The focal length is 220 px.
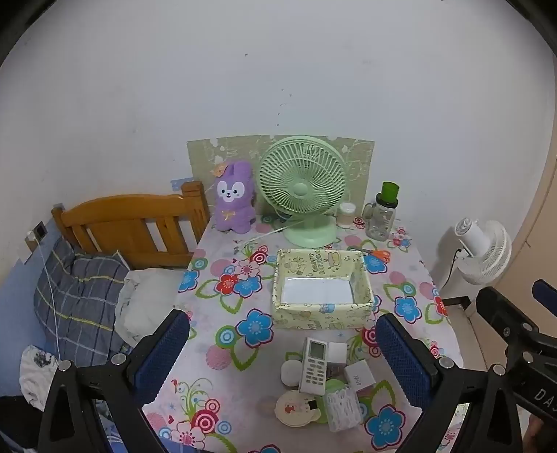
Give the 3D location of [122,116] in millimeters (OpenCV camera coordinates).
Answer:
(-541, -400, 573)

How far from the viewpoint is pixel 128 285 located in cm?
68.4

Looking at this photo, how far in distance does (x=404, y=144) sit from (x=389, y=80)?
0.728 feet

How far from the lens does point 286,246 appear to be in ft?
2.19

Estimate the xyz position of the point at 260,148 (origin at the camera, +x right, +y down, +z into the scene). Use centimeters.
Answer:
(-5.7, -24.4, 67.1)

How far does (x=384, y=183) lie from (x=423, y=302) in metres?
0.35

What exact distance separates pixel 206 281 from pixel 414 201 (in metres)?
0.78

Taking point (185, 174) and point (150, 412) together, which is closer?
point (150, 412)

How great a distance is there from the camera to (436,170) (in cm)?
66.0

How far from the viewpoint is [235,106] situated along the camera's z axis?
0.59 m

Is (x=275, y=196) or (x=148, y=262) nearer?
(x=275, y=196)

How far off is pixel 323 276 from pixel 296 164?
0.911 ft

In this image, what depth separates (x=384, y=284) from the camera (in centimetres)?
53.3

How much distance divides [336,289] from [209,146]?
1.867 ft

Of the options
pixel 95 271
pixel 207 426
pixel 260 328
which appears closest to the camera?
pixel 207 426

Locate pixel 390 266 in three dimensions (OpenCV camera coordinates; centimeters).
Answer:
(32.5, 11.1, 58.3)

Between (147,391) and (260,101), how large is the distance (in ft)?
2.22

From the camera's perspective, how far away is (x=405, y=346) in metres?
0.07

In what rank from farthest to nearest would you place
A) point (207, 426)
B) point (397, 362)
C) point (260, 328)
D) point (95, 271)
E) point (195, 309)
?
point (95, 271)
point (195, 309)
point (260, 328)
point (207, 426)
point (397, 362)

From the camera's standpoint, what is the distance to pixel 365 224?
0.75 metres

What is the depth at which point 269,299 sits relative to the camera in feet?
1.68

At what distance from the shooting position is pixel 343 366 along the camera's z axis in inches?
14.48

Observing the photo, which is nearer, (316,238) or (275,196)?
(275,196)
